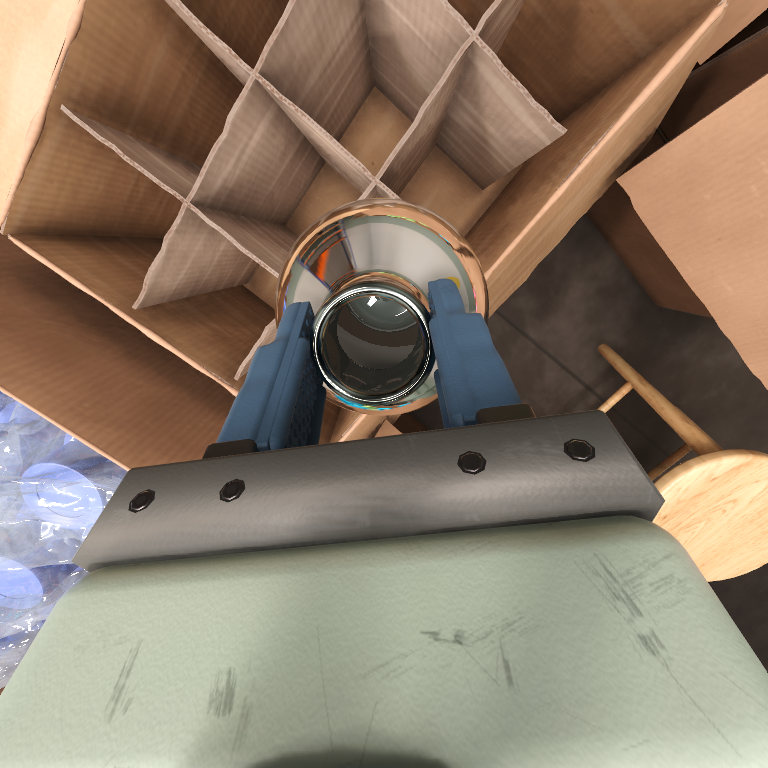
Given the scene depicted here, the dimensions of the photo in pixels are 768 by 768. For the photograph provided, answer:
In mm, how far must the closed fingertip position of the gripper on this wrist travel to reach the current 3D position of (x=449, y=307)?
40

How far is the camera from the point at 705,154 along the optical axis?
33.2cm

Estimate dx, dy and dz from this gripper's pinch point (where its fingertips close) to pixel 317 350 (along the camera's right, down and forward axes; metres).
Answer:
(-0.020, 0.014, -0.020)

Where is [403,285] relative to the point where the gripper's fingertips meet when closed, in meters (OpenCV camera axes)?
(0.012, -0.015, -0.001)

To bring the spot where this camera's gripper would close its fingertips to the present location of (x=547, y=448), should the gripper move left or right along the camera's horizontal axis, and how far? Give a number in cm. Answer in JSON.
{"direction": "right", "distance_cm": 3.2}

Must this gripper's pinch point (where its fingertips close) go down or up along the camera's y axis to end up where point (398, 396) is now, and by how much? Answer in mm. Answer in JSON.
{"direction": "down", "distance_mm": 31}

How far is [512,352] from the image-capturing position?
1022 millimetres

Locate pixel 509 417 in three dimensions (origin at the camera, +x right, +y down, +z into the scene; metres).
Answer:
(0.027, 0.007, 0.079)

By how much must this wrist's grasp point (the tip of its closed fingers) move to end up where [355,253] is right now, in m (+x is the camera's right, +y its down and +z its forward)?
(-0.008, -0.030, 0.005)

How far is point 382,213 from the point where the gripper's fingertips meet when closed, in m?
0.051

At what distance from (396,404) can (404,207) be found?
9.4 centimetres

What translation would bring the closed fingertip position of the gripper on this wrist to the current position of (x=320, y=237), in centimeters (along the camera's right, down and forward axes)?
(-2.5, -4.0, 1.2)

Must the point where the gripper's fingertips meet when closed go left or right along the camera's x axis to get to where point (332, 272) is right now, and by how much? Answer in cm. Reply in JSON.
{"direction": "left", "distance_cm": 1.9}

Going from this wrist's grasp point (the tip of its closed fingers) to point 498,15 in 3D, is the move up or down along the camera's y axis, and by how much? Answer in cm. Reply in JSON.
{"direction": "up", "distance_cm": 29.0}

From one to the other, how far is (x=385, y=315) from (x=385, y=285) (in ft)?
0.984

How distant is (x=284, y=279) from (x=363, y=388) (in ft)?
0.226

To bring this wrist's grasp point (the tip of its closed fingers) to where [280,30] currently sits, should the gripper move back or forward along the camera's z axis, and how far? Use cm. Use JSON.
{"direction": "forward", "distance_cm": 13.5}

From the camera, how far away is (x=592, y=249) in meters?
0.921

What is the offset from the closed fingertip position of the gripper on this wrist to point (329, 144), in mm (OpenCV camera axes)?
(-46, -193, 178)

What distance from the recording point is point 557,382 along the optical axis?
1.049 meters
